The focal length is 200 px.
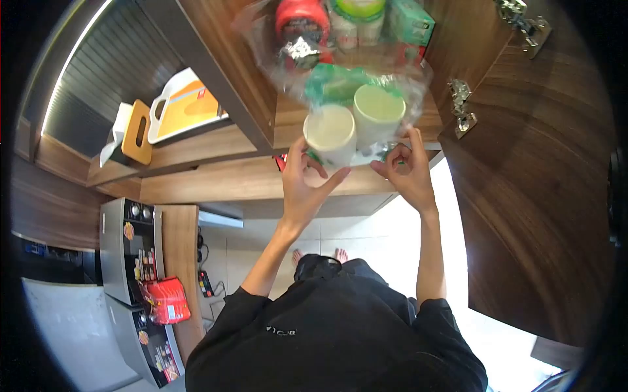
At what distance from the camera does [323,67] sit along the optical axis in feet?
0.654

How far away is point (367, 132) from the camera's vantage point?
10.63 inches

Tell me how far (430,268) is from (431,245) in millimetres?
54

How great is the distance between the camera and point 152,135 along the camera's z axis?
412 mm

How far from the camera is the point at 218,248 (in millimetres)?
1542

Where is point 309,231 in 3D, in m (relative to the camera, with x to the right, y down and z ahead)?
(-0.062, 0.278, 1.501)

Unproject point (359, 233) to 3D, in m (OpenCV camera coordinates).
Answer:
(0.323, 0.301, 1.526)

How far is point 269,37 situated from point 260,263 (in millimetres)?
442

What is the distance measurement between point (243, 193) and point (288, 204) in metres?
0.621

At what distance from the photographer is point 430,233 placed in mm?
298

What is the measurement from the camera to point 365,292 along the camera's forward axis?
17.33 inches

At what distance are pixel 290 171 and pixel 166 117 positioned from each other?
0.571 metres

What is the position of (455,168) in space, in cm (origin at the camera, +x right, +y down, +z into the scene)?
(25.4, -4.9, 30.5)

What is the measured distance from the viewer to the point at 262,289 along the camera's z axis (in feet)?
1.150

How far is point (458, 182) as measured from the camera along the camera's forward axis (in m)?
0.302

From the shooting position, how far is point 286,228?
316 millimetres

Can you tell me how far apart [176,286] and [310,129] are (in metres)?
0.947

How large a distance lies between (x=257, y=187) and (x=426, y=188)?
71.6 centimetres
